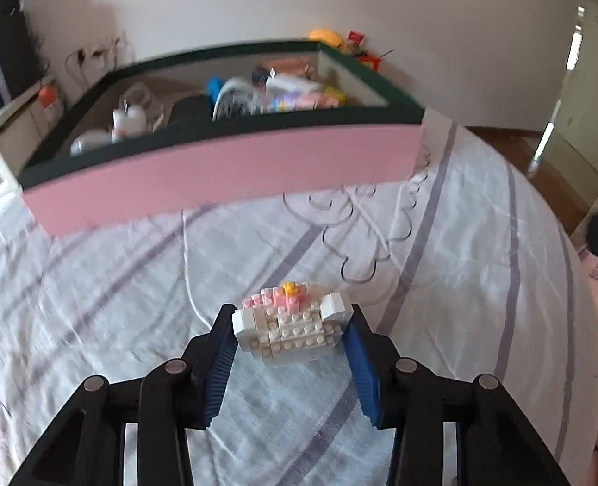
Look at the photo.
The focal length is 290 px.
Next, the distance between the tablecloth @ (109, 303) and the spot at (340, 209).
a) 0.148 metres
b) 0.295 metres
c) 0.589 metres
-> a
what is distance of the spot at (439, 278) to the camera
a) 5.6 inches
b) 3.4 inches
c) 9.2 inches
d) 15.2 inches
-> a
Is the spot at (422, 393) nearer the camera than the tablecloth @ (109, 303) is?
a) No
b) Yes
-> b
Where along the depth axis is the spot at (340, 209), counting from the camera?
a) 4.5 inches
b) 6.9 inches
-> b
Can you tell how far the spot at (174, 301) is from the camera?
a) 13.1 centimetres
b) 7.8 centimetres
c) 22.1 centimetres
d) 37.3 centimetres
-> a
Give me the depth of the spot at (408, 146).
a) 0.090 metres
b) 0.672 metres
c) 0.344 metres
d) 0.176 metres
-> d
